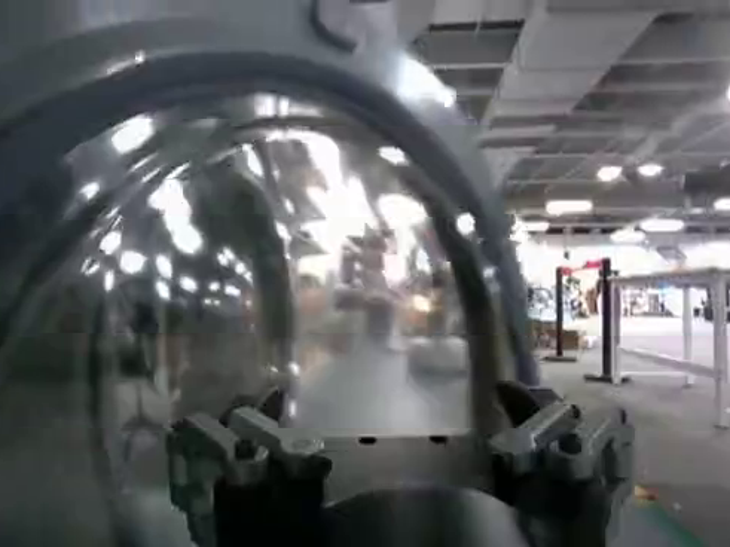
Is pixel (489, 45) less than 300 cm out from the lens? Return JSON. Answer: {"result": false}
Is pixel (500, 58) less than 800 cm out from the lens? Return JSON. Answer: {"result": true}
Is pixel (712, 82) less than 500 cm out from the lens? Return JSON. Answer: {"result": false}
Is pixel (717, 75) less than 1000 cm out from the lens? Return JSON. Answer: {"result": true}
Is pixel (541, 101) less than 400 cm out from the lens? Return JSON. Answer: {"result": false}
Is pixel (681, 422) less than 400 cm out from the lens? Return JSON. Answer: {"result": true}
